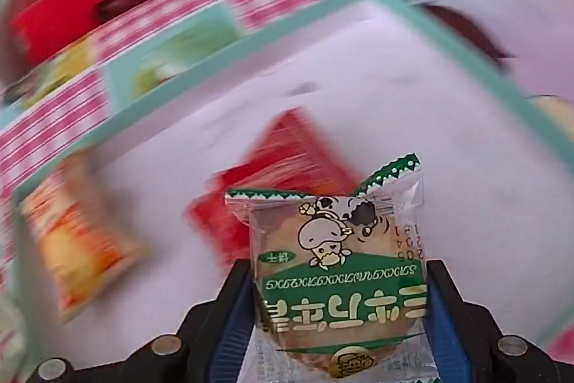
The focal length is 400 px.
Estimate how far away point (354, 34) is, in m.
0.27
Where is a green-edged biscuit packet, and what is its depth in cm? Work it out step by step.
Location: (339, 270)
Endpoints: (257, 296), (425, 279)
Apparent span = √((425 - 257)² + (296 - 279)²) = 169 px
Real span ≈ 4.6 cm
Distance = focal length × real span / apparent span = 400 × 4.6 / 169 = 10.9 cm
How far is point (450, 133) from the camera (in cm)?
21.7
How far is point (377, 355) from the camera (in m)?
0.10
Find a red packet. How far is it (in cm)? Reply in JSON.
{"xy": [292, 155], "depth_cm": 17.0}
